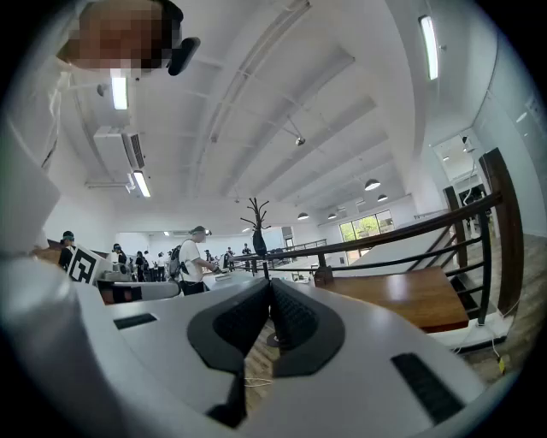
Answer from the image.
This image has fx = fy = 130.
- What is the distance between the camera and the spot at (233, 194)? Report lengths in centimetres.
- 541.7 cm from the camera.
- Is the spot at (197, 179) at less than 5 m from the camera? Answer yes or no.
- yes
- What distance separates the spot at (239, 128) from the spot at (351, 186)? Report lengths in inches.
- It comes to 212.8 in.
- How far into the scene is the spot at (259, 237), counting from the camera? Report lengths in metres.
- 1.395 m or so.
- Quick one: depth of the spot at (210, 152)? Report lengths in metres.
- 2.724 m or so.
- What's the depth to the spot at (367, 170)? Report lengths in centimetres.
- The depth is 459.5 cm.
